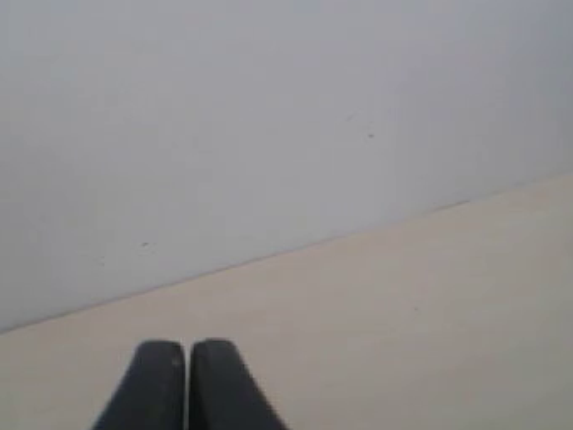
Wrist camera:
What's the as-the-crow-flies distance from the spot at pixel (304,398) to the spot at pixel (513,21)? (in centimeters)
33.3 cm.
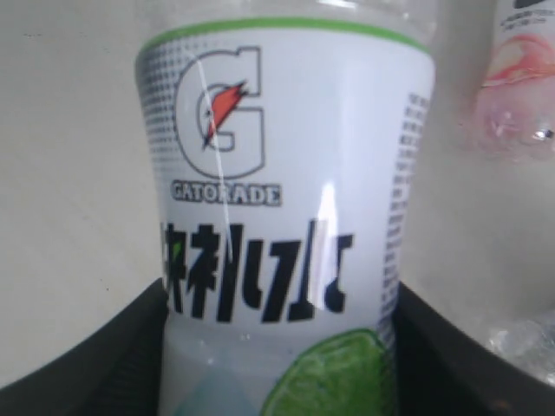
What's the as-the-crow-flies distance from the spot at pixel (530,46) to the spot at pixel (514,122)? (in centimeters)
6.2 cm.
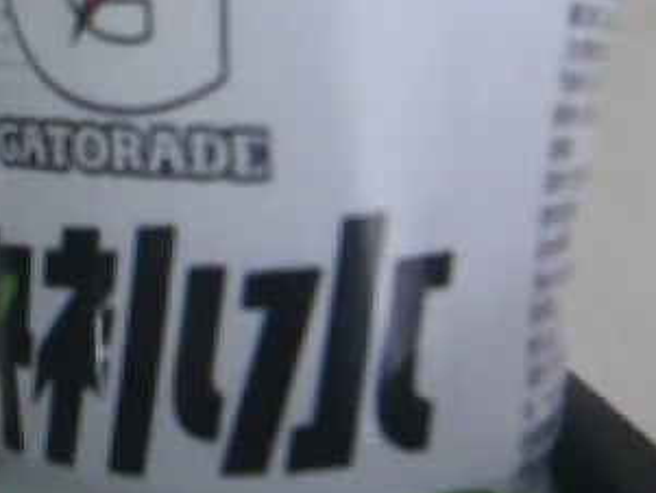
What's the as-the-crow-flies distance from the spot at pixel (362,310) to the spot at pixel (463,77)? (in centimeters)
1.9 cm.
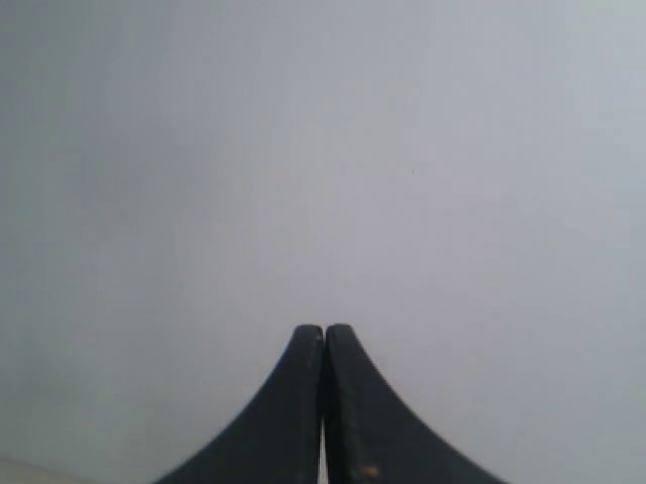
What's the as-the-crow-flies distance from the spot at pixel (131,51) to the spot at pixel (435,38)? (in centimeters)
28.3 cm.
